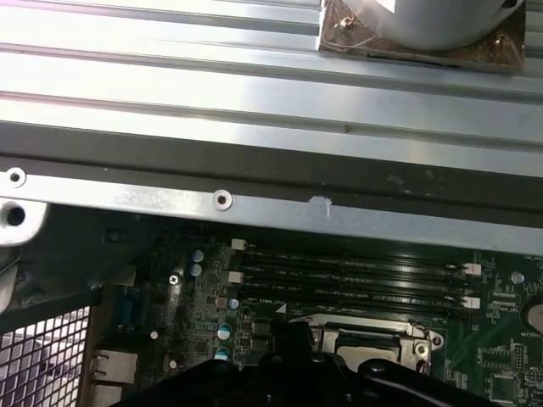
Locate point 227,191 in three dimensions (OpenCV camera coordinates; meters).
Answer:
(-0.010, -0.004, 0.079)

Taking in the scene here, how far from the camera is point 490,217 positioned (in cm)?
7.8

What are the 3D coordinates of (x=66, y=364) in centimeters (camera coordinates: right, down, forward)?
(-10.2, 7.9, 16.7)

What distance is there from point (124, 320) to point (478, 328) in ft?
0.756

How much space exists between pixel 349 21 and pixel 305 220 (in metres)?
0.240

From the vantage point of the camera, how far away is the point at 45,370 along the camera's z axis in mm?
151

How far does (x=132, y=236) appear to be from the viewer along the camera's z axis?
165 millimetres

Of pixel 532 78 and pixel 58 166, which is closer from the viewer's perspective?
pixel 58 166

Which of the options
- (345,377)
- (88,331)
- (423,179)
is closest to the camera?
(423,179)

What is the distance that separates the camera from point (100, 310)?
0.637 feet

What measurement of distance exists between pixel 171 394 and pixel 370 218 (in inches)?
2.75

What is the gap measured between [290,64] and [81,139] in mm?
221

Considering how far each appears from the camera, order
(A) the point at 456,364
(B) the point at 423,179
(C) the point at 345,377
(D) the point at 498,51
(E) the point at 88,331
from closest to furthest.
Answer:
(B) the point at 423,179
(C) the point at 345,377
(E) the point at 88,331
(A) the point at 456,364
(D) the point at 498,51

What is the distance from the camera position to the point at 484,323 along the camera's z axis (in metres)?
0.220

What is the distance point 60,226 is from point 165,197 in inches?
1.93

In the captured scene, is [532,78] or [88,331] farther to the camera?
[532,78]

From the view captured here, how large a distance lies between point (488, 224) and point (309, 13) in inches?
9.93

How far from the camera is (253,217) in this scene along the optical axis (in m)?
0.079

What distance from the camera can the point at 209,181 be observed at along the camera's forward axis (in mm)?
80

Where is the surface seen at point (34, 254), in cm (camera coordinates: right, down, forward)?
(-7.0, 1.4, 9.9)

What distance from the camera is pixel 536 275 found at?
22.4 cm

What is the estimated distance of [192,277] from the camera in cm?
22.4

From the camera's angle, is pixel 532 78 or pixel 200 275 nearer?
pixel 200 275
